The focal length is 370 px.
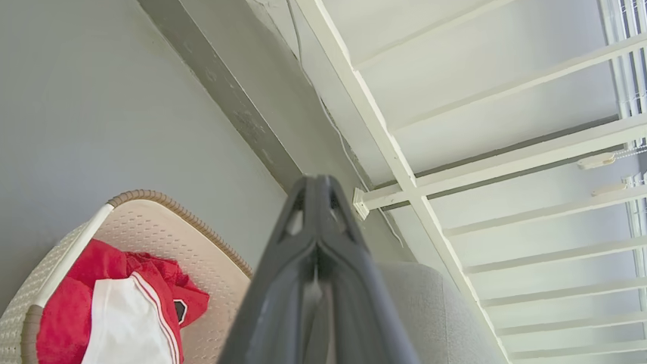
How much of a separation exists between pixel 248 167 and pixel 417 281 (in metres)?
0.423

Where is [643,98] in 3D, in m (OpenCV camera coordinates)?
(0.738, -0.192, 0.859)

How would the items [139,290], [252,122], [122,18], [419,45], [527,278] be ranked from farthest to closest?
[527,278]
[419,45]
[252,122]
[122,18]
[139,290]

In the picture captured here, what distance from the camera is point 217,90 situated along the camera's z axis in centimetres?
75.2

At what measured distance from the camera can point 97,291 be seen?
0.403 m

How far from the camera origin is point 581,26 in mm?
888

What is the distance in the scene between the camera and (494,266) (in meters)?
1.189

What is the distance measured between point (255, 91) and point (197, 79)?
12.4 cm

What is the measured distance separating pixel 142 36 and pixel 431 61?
0.734 metres

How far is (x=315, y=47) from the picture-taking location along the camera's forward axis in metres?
1.004

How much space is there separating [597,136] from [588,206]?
0.217 metres

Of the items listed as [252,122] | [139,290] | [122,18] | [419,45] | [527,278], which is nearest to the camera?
[139,290]

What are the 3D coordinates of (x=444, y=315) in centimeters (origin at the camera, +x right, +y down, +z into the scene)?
(21.4, 23.8, 67.5)

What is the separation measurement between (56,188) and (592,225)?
4.137 ft

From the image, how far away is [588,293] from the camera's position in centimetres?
117.1

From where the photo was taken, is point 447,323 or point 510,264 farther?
point 510,264

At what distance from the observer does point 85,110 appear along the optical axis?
0.509 metres

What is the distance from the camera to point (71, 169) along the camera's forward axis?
468 millimetres

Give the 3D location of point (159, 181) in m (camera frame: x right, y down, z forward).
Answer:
(-0.271, -0.002, 0.591)

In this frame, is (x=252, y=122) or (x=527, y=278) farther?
(x=527, y=278)

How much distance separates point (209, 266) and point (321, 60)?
713 mm

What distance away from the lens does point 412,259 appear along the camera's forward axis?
56.68 inches

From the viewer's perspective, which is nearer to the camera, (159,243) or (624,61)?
(159,243)
